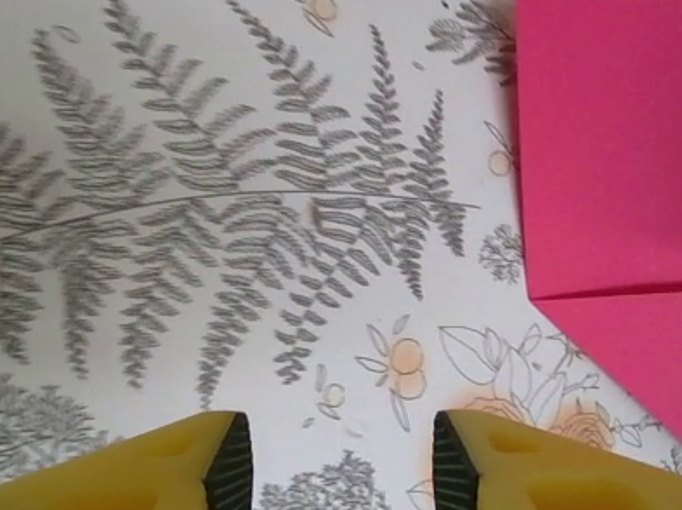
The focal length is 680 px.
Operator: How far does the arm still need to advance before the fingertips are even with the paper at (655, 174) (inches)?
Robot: 5.0
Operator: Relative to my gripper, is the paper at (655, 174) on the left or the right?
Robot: right
